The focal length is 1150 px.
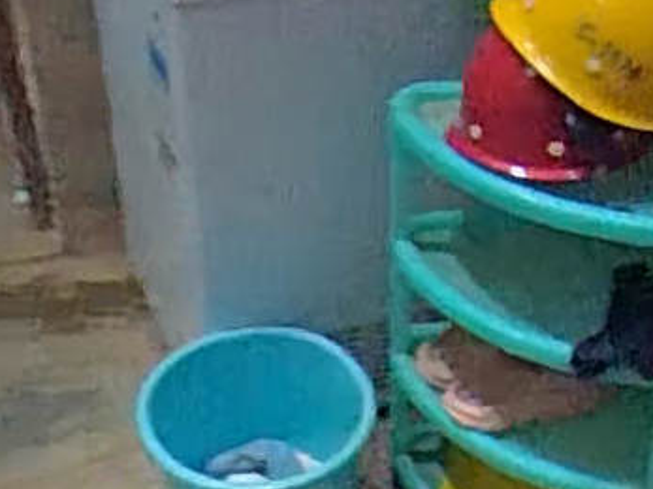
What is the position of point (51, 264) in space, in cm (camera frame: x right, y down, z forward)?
(-48.5, 3.6, 212.6)

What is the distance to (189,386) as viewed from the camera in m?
1.586

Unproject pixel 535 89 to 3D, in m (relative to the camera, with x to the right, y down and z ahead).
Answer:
(0.212, -0.158, 1.158)

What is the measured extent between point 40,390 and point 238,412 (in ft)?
1.432

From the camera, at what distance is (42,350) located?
1.922 meters

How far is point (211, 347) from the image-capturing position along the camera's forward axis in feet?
5.110

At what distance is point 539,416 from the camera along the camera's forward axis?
1.359 m

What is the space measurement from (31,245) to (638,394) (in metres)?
1.283

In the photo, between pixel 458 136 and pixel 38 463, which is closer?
pixel 458 136

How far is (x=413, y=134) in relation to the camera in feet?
4.219

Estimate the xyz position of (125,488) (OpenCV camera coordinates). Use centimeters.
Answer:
(-29.3, 35.8, 173.4)

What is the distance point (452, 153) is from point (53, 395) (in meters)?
0.908

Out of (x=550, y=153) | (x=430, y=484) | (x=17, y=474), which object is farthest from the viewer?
(x=17, y=474)

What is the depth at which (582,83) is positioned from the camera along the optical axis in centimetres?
111.8

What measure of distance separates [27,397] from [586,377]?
98.0 cm

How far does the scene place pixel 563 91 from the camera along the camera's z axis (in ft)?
3.730

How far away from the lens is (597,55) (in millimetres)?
1085

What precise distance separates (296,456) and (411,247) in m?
0.354

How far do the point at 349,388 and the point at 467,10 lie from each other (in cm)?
52.3

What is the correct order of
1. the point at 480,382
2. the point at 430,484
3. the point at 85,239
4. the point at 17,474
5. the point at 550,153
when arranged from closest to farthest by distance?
1. the point at 550,153
2. the point at 480,382
3. the point at 430,484
4. the point at 17,474
5. the point at 85,239

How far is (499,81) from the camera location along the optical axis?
1.202 m

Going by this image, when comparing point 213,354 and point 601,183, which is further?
point 213,354
